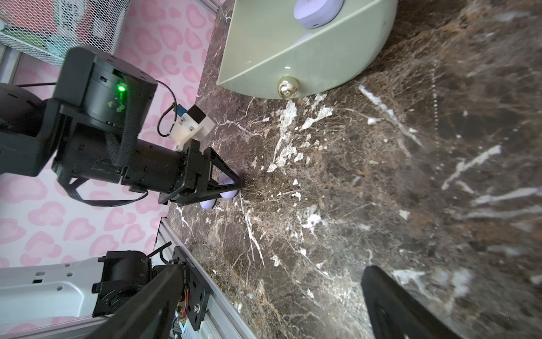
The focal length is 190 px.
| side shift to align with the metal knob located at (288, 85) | 0.7 inches to the right |
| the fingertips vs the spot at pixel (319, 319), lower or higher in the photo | higher |
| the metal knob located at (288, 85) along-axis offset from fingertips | 5.9 inches |
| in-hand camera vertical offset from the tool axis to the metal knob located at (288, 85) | 2.9 inches up |
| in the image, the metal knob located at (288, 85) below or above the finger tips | above |
